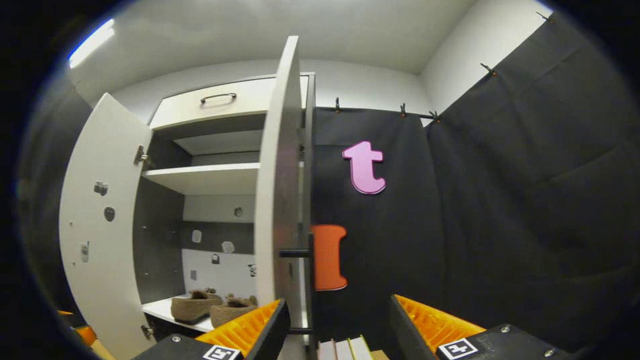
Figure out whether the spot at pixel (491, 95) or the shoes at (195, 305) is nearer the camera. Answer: The shoes at (195, 305)
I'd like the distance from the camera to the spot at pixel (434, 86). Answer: 167.1 centimetres
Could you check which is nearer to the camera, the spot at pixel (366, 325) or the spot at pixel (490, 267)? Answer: The spot at pixel (490, 267)
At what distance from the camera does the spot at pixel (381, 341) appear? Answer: 65.1 centimetres
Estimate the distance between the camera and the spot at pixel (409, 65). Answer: 184.5 centimetres
